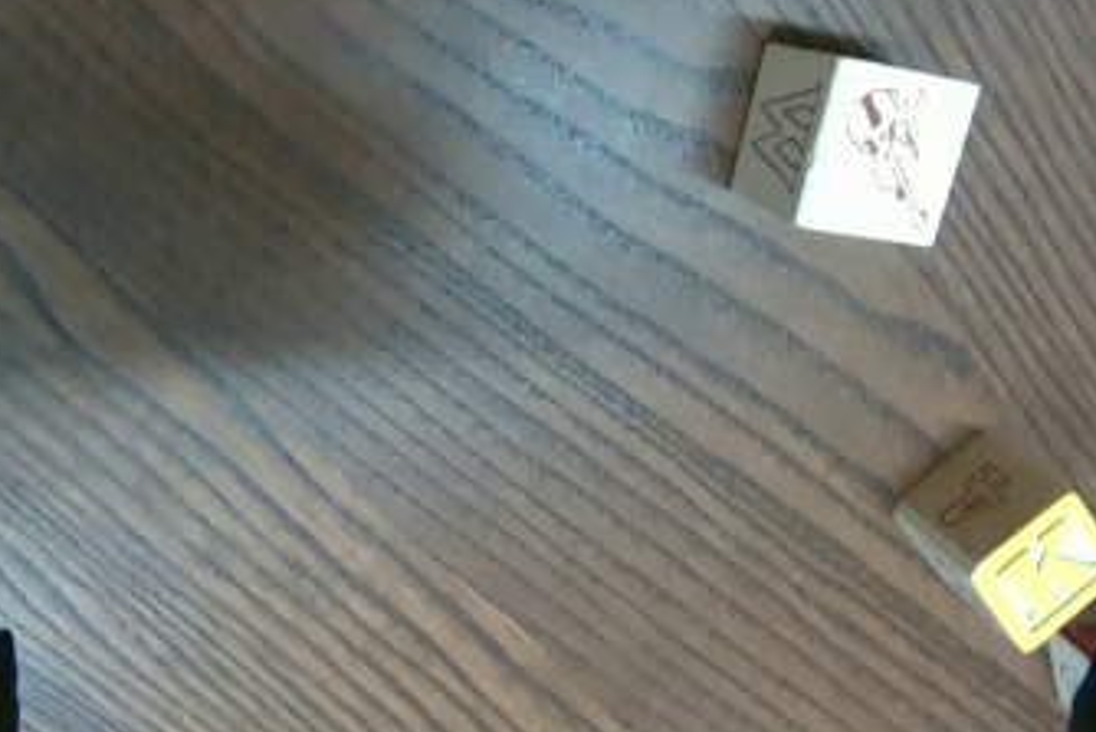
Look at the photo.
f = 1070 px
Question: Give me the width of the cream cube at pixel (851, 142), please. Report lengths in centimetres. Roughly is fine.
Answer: 4

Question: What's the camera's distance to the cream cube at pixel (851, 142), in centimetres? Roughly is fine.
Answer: 19

